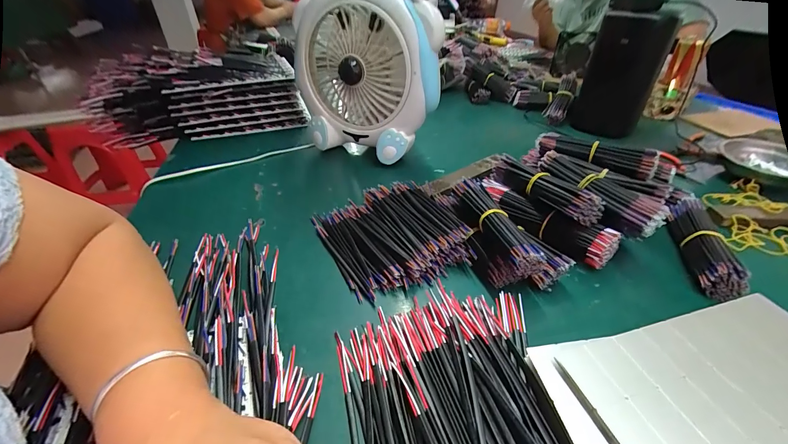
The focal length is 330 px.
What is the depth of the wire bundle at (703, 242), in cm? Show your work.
Opposite edges: (672, 204), (736, 298)
Actual size: about 12.9 cm
Apparent size = sqrt((736 - 672)^2 + (298 - 204)^2) = 114 px
Distance from the camera = focal length * actual size / apparent size = 330 * 12.9 / 114 = 37.3 cm
